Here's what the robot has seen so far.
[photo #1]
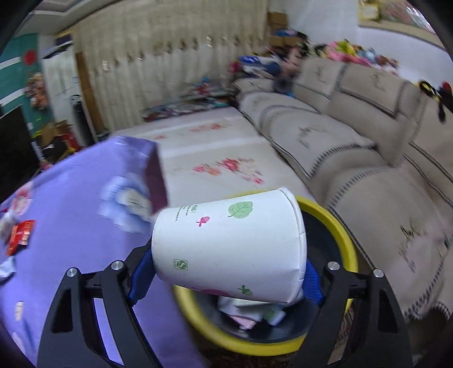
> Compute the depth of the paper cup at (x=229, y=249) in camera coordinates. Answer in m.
0.09 m
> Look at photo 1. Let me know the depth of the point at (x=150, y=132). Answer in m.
1.81 m
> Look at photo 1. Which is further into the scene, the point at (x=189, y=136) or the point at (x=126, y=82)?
the point at (x=126, y=82)
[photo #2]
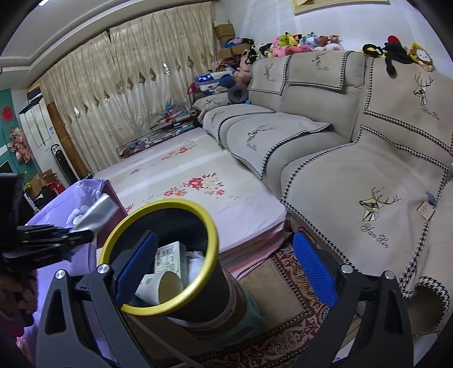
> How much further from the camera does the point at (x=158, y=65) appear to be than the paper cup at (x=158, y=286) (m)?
1.81 m
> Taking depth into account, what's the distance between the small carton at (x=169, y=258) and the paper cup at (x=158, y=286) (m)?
0.11 m
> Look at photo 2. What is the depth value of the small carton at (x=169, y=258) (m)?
0.34 m
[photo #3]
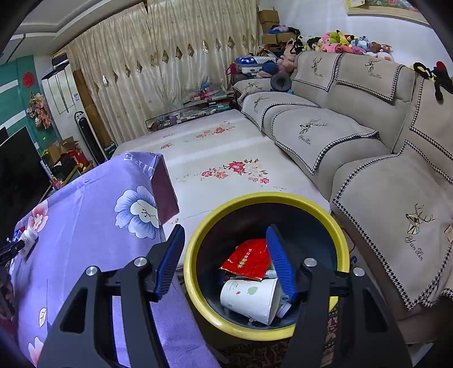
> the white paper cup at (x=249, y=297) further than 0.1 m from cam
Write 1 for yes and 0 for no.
1
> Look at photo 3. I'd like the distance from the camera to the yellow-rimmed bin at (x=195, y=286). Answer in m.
0.19 m
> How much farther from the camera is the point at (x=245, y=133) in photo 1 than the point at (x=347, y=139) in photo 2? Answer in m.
0.67 m
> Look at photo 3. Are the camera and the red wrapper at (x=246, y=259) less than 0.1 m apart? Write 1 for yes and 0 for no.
0
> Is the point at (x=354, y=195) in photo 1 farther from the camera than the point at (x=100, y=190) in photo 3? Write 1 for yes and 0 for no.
1
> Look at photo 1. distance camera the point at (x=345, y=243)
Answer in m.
0.18 m
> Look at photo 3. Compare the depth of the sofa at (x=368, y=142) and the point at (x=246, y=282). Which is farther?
the sofa at (x=368, y=142)
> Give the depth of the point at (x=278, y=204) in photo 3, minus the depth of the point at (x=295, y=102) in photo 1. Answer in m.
-1.11 m
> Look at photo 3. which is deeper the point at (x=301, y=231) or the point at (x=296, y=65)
the point at (x=296, y=65)
